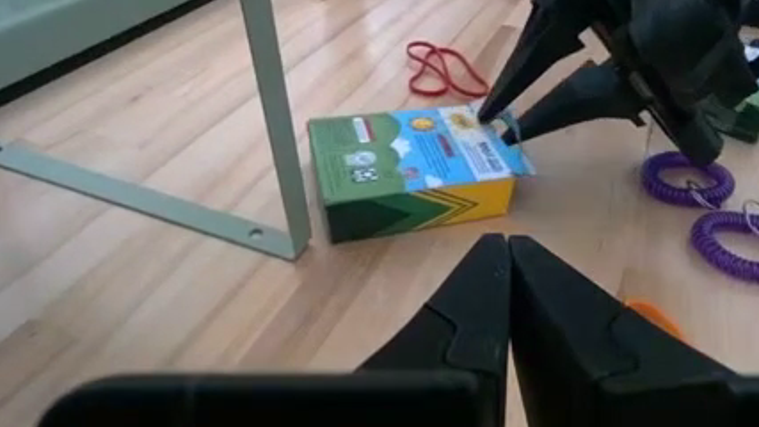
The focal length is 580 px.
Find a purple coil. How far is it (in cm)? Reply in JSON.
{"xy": [667, 161], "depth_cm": 35.4}
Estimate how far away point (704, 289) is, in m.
0.278
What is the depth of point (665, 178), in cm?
34.6
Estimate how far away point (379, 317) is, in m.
0.253
